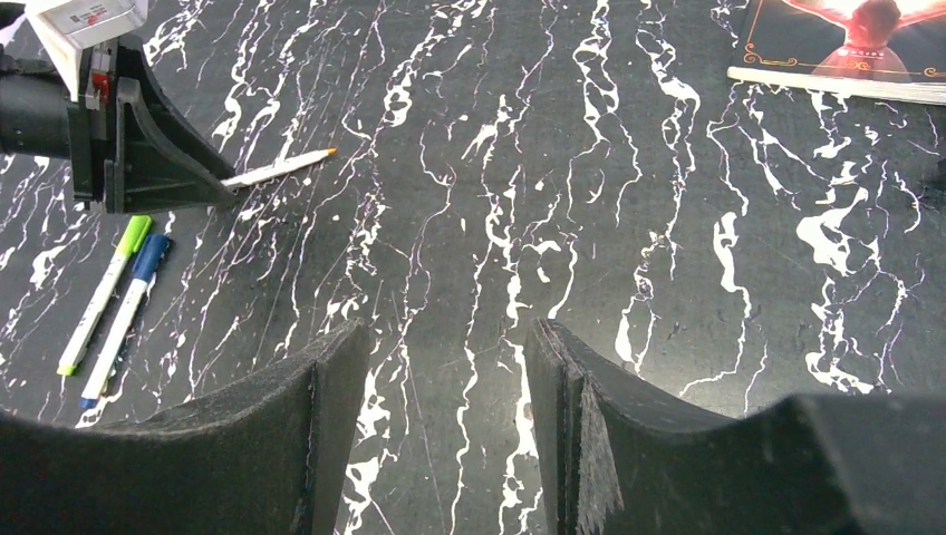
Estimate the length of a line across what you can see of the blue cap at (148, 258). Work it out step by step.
Real span ≈ 4.1 cm
Opposite edges: (137, 279), (161, 234)
Apparent span = √((161 - 137)² + (279 - 234)²) = 51 px
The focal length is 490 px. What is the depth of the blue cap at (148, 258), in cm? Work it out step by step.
Depth = focal length × real span / apparent span = 490 × 4.1 / 51 = 39.4 cm
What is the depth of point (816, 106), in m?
0.312
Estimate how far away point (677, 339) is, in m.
0.275
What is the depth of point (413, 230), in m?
0.347
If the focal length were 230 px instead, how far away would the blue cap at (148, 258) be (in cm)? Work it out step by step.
Depth = focal length × real span / apparent span = 230 × 4.1 / 51 = 18.5 cm
